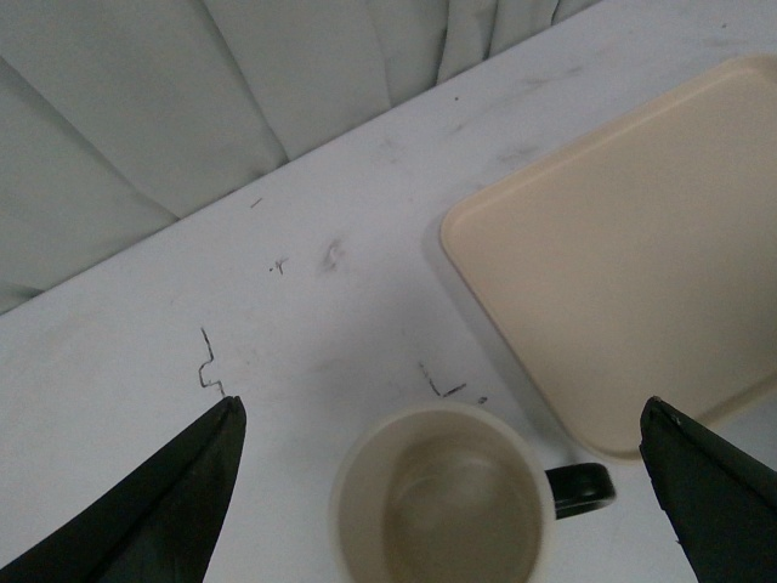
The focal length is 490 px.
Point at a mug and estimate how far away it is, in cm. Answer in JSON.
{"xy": [444, 510], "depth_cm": 27.8}
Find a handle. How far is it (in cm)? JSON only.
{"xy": [582, 486], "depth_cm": 20.6}
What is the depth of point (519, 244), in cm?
35.1
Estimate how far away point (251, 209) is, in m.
0.435
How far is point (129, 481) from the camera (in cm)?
7.3
